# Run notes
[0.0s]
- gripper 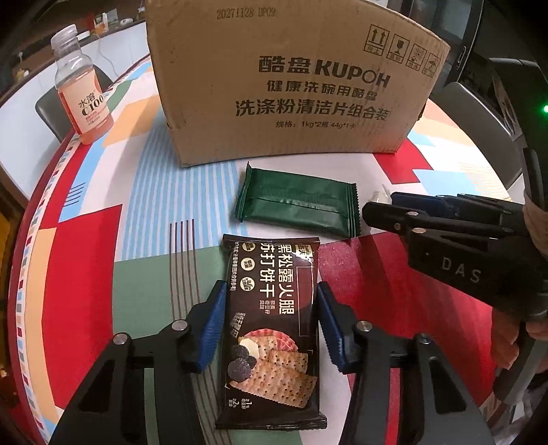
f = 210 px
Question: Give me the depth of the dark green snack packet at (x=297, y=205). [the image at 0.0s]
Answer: 15.0 centimeters

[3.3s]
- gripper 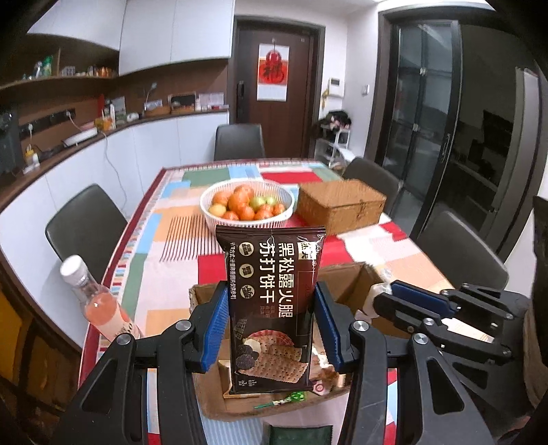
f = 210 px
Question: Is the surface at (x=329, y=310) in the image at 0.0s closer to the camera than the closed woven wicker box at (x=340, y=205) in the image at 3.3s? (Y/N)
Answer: Y

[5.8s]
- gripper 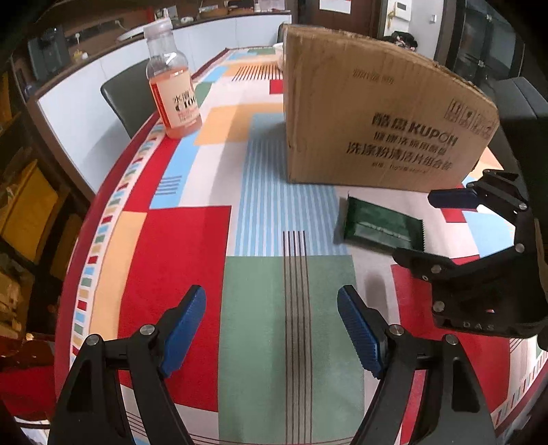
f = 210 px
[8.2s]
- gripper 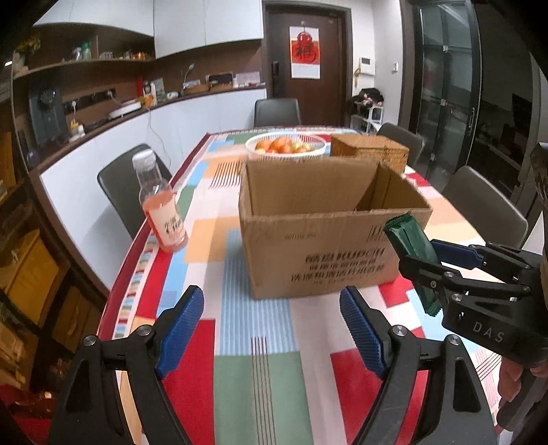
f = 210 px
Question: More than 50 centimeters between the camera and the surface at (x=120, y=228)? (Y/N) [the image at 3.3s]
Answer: Y

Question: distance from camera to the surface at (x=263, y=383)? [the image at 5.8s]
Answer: 12.6 centimeters

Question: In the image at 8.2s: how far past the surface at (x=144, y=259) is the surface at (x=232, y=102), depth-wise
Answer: 130.3 centimeters

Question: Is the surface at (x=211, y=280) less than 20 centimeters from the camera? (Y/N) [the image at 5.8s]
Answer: Y

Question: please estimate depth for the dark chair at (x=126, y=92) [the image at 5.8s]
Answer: 47.3 centimeters

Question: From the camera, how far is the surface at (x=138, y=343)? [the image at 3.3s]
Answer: 6.2 centimeters

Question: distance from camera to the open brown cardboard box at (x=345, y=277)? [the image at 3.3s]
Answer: 27.8 centimeters

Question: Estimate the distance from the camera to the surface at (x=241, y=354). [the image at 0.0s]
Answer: 9.4 centimeters

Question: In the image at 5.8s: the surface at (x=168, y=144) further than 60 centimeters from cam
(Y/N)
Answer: N

